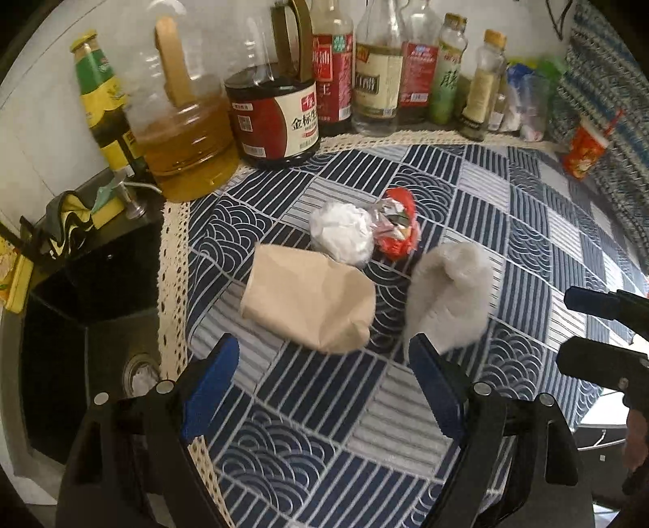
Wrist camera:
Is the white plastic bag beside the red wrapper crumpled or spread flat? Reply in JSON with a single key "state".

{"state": "crumpled"}

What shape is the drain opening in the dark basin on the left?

Round

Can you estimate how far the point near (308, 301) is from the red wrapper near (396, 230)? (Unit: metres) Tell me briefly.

0.090 m

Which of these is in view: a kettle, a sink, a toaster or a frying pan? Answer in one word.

Sink

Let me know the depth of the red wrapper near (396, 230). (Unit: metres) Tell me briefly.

0.182 m or so.

